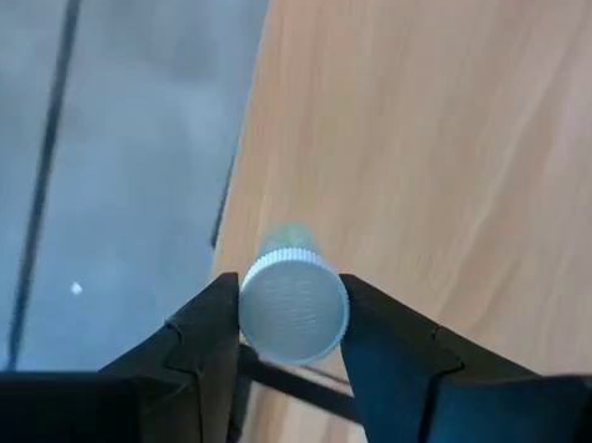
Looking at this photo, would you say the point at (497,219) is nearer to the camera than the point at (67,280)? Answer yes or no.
Yes.
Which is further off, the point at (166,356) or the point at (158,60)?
The point at (158,60).
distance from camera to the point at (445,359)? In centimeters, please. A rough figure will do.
7 centimeters.
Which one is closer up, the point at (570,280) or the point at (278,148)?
The point at (570,280).
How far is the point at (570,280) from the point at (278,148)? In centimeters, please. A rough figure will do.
15 centimeters.
